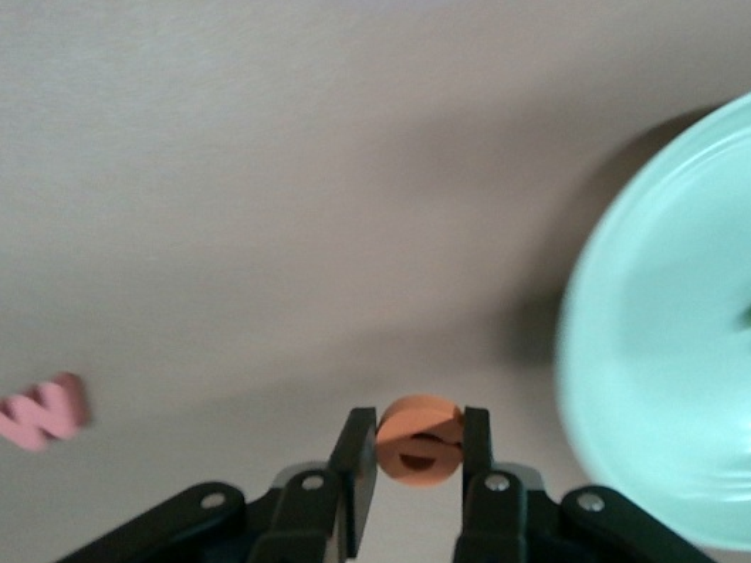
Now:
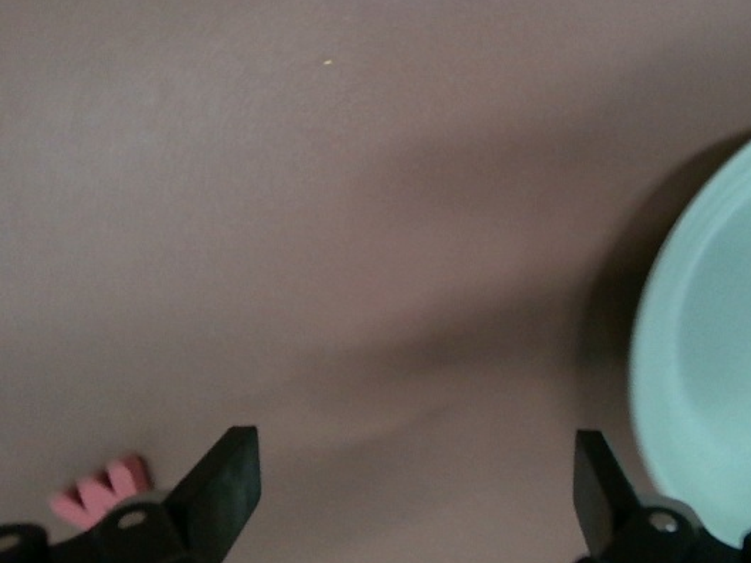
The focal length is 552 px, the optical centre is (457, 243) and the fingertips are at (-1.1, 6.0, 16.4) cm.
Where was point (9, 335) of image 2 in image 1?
out of view
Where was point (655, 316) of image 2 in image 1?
[593, 286]
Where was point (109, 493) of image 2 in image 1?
[40, 408]
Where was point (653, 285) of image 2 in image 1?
[592, 253]
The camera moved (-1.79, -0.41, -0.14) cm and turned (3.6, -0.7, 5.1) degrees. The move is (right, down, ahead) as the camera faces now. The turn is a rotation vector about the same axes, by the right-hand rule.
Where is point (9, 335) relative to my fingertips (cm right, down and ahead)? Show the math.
Same point in image 1: out of view, so can't triangulate
Depth by eye ≈ 21.1 cm
Right of the camera ≈ -17.4 cm
Down from the camera ≈ 3.6 cm
From the fingertips = (right, down, depth) - fingertips = (-17.4, 3.6, 21.1) - (-1.1, 6.0, 16.4) = (-16.3, -2.4, 4.7) cm
Between the fingers? no
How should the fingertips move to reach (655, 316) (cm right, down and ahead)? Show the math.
Same point in image 1: (593, 286)
Lens distortion: small
Corrected for the turn = (593, 286) rotated by (-3.6, 0.7, -5.1) degrees = (606, 309)
Shift in x = 606 - 655 = -49 px
Pixels from centre = 606 - 457 = 149 px
Depth = (focal length * move right - pixels from centre * move ahead) / shift = (552 * (-1.79) - 149 * (-0.14)) / (-49) = (-988.08 - (-20.86)) / (-49) = -967.22 / (-49) = 19.7 cm
Right of the camera = (x - centre x) * depth / focal length = (655 - 457) * 19.7 / 552 = 7.1 cm
Down from the camera = (y - centre y) * depth / focal length = (316 - 243) * 19.7 / 552 = 2.6 cm
From the fingertips = (right, down, depth) - fingertips = (7.1, 2.6, 19.7) - (-1.1, 6.0, 16.4) = (8.2, -3.4, 3.3) cm
Between the fingers? no
